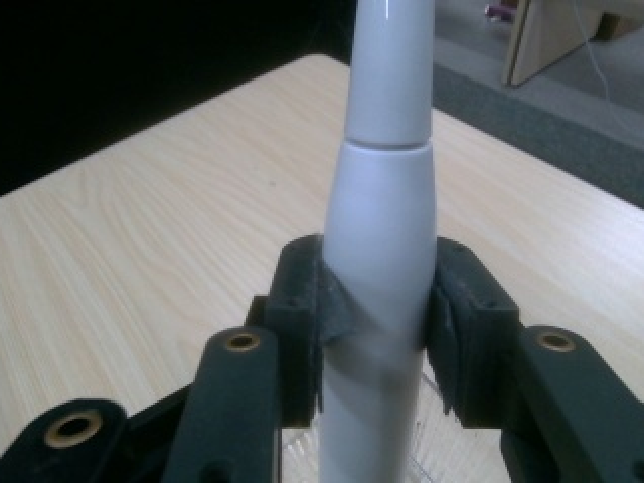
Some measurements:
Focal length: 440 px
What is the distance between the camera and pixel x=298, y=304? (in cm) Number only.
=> 7.4
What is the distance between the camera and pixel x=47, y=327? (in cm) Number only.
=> 34.2
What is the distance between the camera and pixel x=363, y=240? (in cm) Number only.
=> 8.4
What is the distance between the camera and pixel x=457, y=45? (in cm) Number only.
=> 200.2
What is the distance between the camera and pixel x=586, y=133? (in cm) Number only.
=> 151.4
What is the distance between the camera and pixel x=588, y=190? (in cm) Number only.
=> 38.7
